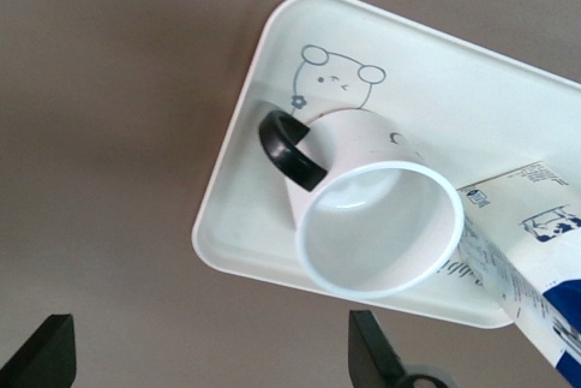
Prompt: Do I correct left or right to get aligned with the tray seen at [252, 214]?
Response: right

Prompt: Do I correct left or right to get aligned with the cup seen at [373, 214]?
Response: right

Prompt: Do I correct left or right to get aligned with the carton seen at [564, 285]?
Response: right

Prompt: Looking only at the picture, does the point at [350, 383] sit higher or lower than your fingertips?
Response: lower

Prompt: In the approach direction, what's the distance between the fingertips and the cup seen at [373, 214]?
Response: 186 millimetres

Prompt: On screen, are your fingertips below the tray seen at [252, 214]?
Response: yes

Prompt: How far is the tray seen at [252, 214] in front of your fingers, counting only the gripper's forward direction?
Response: 185 millimetres

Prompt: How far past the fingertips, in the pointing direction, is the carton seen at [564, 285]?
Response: 89 millimetres

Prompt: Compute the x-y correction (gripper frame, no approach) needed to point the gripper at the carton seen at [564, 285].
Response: 187 millimetres right, 22 millimetres down

